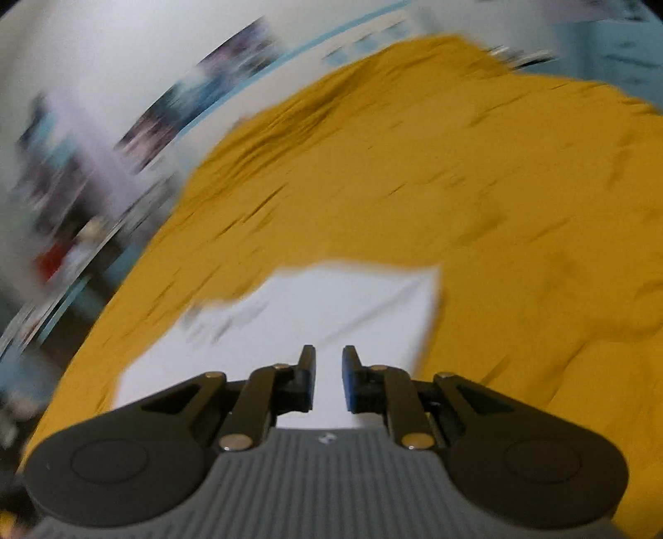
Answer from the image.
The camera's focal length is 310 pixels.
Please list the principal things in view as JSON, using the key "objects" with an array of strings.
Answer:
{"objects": ["black and grey gripper", "yellow fabric cover", "white cloth", "blurred pictures on the wall", "blurred cluttered surface at the left"]}
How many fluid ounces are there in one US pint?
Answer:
16 US fluid ounces.
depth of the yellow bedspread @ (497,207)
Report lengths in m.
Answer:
Approximately 0.298 meters.
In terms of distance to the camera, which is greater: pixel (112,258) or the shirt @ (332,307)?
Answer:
Pixel (112,258).
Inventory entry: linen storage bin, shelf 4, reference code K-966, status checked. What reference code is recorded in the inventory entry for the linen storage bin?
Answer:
The recorded reference code is K-966.
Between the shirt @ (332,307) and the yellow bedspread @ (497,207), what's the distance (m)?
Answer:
Approximately 0.213 meters.
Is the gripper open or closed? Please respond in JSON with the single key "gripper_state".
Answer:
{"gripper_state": "open"}
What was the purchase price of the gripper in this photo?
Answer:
The photo cannot show that.
